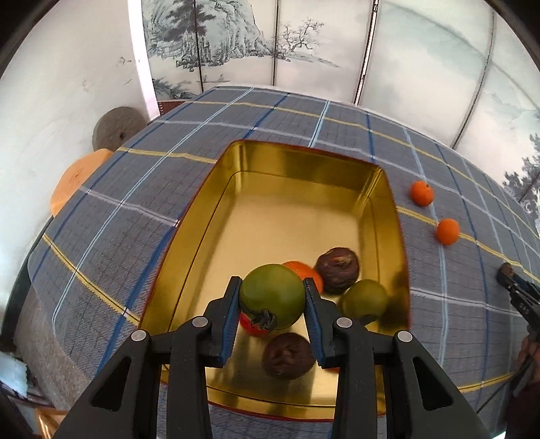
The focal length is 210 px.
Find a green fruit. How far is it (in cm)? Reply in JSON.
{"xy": [272, 294], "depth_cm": 9.2}
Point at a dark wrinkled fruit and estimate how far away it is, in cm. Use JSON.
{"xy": [287, 357], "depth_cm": 11.9}
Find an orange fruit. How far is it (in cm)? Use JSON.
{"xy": [306, 270], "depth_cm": 14.8}
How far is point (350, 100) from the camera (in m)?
0.708
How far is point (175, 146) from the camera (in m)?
0.295
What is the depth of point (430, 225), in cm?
21.9
